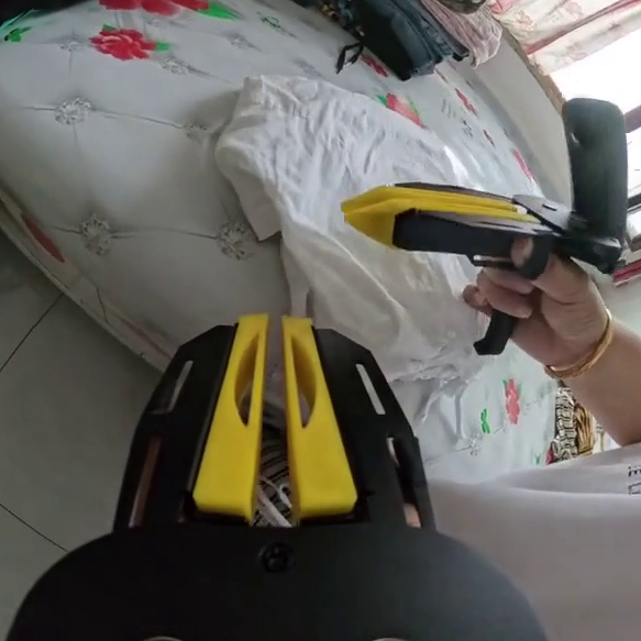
What distance is the point at (90, 487) from the camera at, in cm? Just the number. Answer: 71.3
What distance is the point at (493, 162) from the camera at, in cm? Just the number. Answer: 97.6
What distance is the point at (184, 72) from the camera at, in cm? Just the number. Answer: 27.6
What distance is the point at (90, 328) from the camera at, in cm? Just the number. Answer: 83.8
